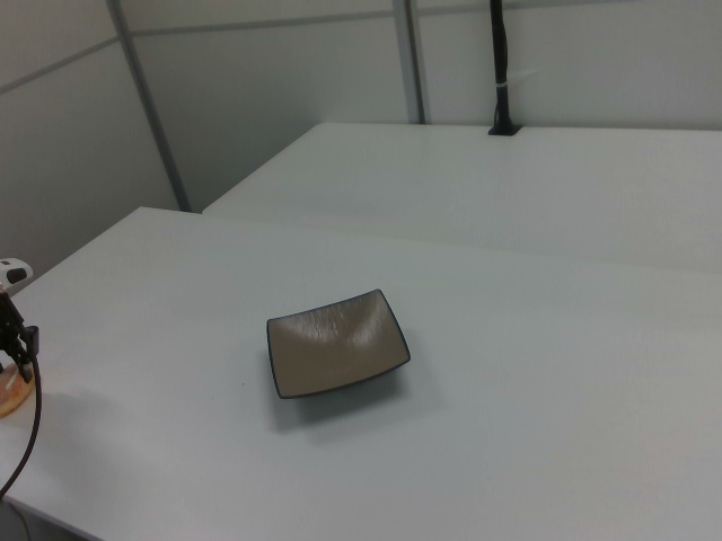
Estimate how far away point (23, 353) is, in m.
1.209
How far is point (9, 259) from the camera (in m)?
1.178
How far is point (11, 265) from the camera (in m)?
1.149
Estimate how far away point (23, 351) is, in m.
1.206
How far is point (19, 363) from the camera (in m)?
1.194
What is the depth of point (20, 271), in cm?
115.2
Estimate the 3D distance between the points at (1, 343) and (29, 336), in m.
0.048
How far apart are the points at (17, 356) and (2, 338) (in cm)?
4.4
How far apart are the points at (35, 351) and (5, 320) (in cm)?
8.5
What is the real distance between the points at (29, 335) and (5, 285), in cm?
9.5
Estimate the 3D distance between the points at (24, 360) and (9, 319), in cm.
8.3
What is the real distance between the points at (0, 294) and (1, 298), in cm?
1.6
